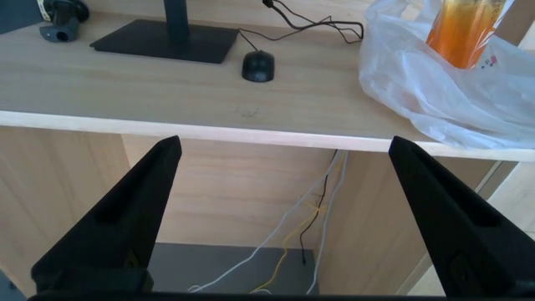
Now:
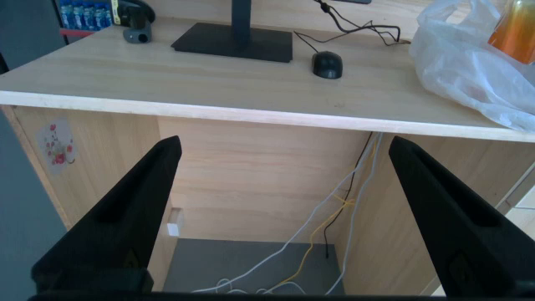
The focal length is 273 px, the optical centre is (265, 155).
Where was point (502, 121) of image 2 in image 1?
[434, 135]
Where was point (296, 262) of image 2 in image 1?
[270, 268]
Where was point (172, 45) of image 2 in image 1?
[92, 44]
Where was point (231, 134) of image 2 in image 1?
hidden
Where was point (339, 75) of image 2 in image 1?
[270, 78]
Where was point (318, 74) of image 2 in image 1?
[246, 77]
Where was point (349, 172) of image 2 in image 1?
[320, 177]
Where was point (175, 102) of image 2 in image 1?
[46, 114]
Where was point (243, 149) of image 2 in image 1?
[208, 152]
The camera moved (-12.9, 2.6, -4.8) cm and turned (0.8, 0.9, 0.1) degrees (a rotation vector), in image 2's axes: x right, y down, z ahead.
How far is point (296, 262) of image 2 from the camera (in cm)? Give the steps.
Match in image 1: (270, 268)
Lens distortion: small
Without the rotation = (270, 268) rotated by (-0.8, -0.9, -0.1) degrees = (266, 272)
Shift in x = 266 - 296 = -30 px
Pixels from centre = 266 - 265 = 1 px
Depth = (focal length * move right - pixels from centre * move ahead) / shift = (273 * (-12.9) - 1 * (-4.8)) / (-30) = (-3521.7 - (-4.8)) / (-30) = -3516.9 / (-30) = 117.2 cm
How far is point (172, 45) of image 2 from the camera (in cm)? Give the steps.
Match in image 1: (92, 44)
Lens distortion: small
Without the rotation = (92, 44) rotated by (-0.8, -0.9, -0.1) degrees = (87, 48)
Shift in x = 87 - 172 = -85 px
Pixels from centre = 87 - 265 = -178 px
Depth = (focal length * move right - pixels from centre * move ahead) / shift = (273 * (-12.9) - (-178) * (-4.8)) / (-85) = (-3521.7 - 854.4) / (-85) = -4376.1 / (-85) = 51.5 cm
